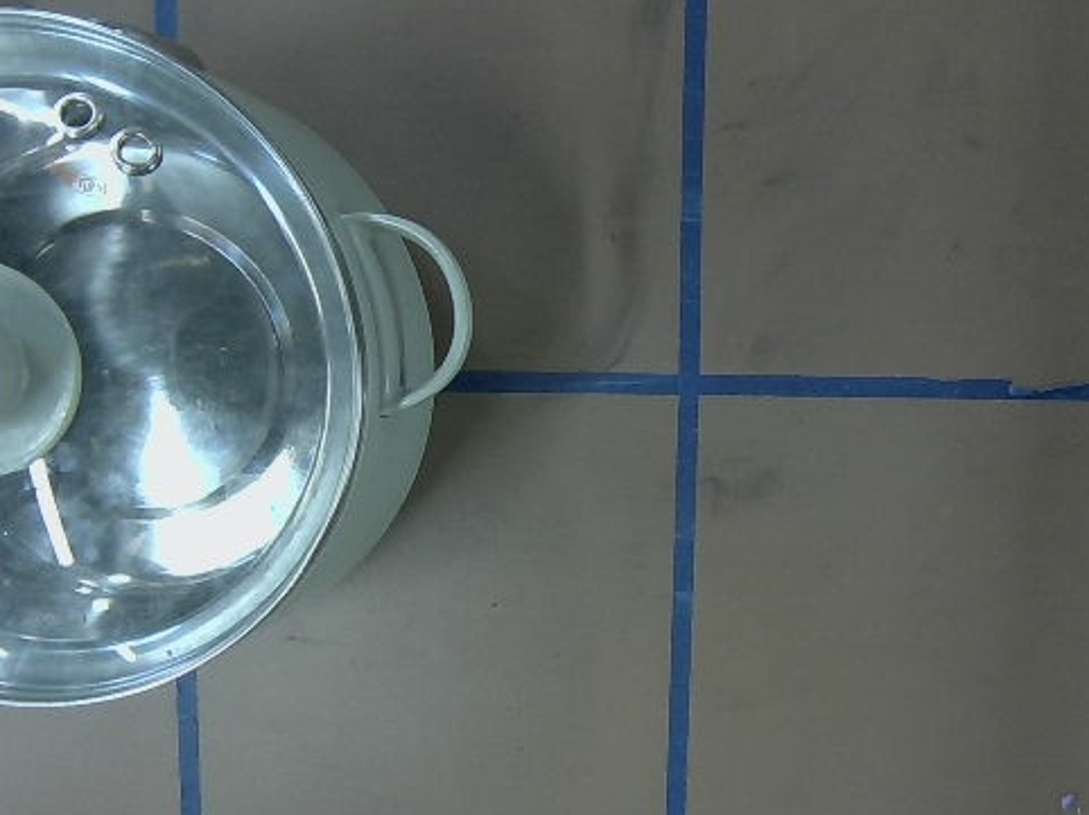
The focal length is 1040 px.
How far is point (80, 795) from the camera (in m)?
0.526
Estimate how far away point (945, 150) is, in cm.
48.5
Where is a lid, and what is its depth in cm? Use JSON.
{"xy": [134, 371], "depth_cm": 42.1}
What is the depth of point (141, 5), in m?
0.475
